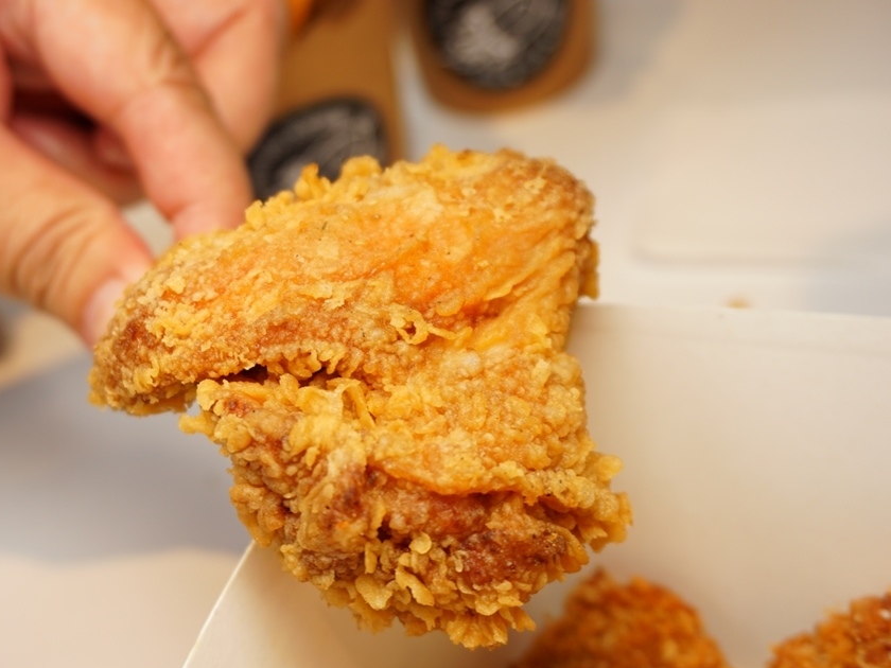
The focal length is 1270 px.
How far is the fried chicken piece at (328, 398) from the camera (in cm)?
23.0
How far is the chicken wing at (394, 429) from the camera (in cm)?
23.0
